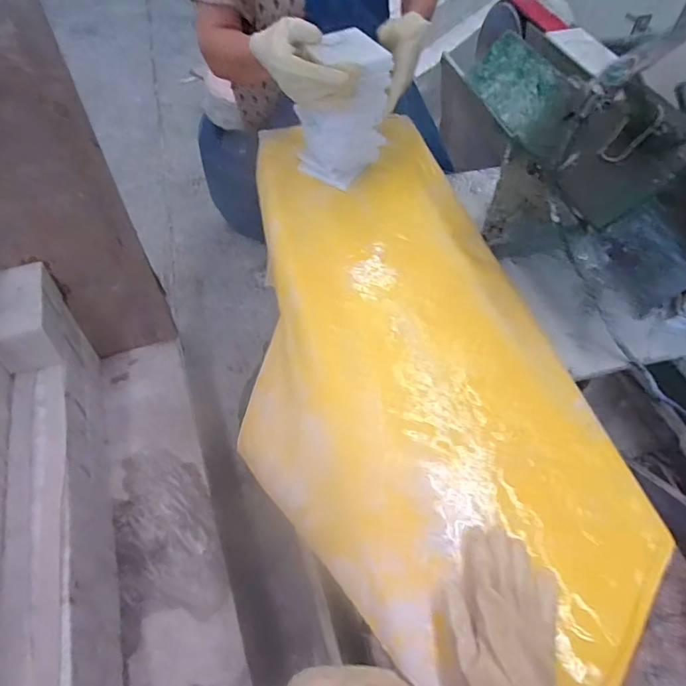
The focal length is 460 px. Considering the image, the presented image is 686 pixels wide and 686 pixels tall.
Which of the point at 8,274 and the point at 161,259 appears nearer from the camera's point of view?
the point at 8,274

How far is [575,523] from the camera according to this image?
1.677 ft

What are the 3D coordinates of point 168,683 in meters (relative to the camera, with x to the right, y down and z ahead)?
(-0.318, 0.623, 0.843)

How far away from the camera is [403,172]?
0.826 meters

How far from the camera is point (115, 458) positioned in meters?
1.100

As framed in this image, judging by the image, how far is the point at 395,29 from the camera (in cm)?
71.7

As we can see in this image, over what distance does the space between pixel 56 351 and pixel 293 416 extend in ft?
2.153

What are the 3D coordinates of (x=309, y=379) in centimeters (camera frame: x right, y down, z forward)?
(-4.5, 4.8, 61.7)

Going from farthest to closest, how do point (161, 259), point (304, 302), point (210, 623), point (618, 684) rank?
point (161, 259)
point (210, 623)
point (304, 302)
point (618, 684)

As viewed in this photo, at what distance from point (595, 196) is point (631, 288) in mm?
295

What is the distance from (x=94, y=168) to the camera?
101.6cm

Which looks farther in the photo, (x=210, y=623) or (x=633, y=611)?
(x=210, y=623)

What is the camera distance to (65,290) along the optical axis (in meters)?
1.132

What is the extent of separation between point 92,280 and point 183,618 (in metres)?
0.805

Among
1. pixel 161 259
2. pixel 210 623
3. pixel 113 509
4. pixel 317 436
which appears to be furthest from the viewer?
pixel 161 259

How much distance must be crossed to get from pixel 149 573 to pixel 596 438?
2.900 feet

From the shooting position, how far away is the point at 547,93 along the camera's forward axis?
1.971ft

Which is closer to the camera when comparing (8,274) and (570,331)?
(570,331)

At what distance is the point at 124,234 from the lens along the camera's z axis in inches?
45.35

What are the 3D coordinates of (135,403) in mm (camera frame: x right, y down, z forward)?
(-554, 160, 1233)

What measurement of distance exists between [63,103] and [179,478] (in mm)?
823

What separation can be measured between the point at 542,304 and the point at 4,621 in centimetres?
99.6

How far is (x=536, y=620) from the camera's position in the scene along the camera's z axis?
43.0 centimetres
